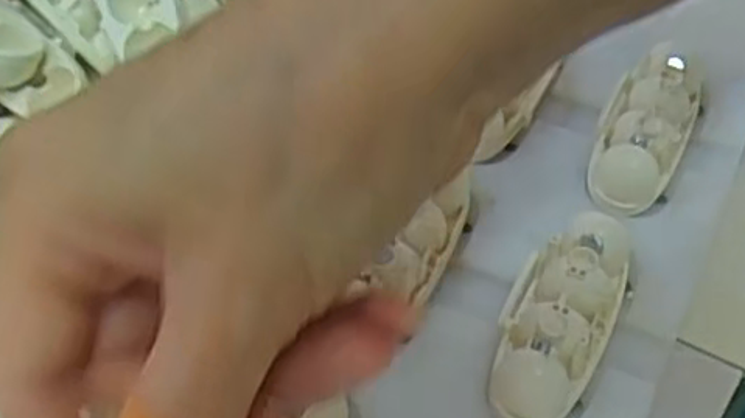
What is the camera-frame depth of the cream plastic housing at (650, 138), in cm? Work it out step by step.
Edges: (671, 43), (602, 207)
Physical span parallel to the image plane ≈ 5.1 cm
Span in pixels = √((671 - 602)² + (207 - 43)²) = 178 px
Focal length ≈ 980 px
Depth = focal length · physical span / span in pixels = 980 · 5.1 / 178 = 28.1 cm
